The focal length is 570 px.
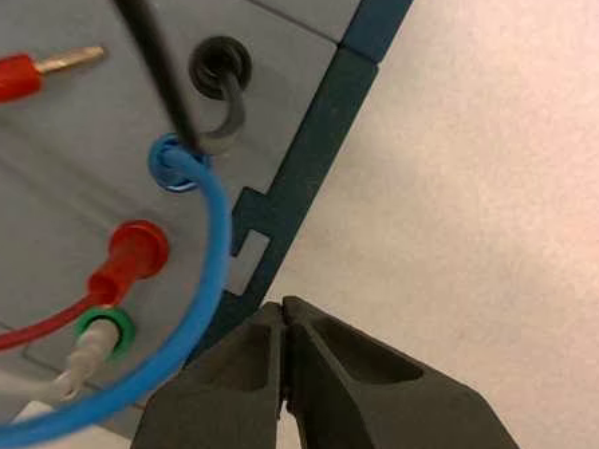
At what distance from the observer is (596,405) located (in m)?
0.25

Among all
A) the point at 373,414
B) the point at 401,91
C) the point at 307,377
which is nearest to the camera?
the point at 373,414

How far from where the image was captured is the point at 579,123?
0.22 m

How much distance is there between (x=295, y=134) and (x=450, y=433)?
0.07 meters

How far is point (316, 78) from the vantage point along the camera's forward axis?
125 mm

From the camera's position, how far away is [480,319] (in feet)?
0.77

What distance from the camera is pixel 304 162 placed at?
12.9 centimetres

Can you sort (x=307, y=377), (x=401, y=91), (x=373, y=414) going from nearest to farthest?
(x=373, y=414) → (x=307, y=377) → (x=401, y=91)

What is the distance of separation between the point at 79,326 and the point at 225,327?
1.37 inches

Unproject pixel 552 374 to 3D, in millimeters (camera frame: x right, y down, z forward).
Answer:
(103, 61, 242)

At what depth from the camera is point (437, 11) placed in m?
0.21

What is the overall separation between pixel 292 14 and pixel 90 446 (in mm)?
204

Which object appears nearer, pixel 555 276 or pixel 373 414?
pixel 373 414

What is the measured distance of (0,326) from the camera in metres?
0.13

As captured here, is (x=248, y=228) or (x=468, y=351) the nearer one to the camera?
(x=248, y=228)

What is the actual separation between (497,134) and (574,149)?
2.9 cm

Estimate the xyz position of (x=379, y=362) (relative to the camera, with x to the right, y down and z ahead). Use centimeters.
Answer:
(1.3, 2.3, 9.8)

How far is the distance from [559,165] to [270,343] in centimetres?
16.1

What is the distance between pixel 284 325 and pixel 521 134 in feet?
0.46

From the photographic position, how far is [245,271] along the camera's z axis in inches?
5.28

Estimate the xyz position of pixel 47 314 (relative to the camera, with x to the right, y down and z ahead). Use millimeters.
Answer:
(-61, 22, 133)

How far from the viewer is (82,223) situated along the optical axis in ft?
0.42
